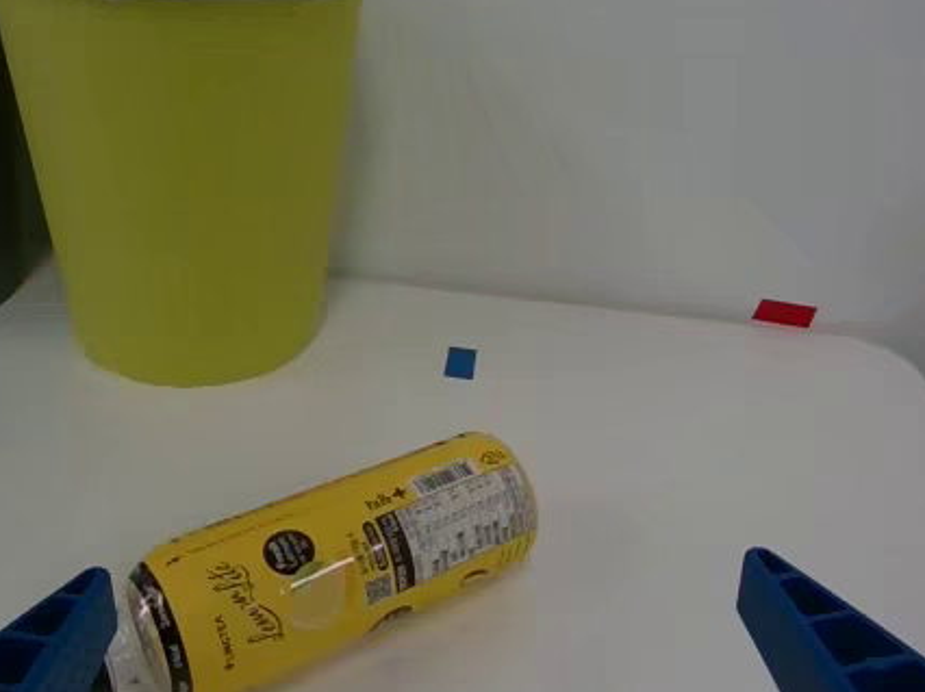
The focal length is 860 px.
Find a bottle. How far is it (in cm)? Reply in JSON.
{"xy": [246, 604], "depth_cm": 30.5}
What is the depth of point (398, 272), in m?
0.65
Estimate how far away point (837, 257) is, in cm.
62.0
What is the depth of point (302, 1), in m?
0.41
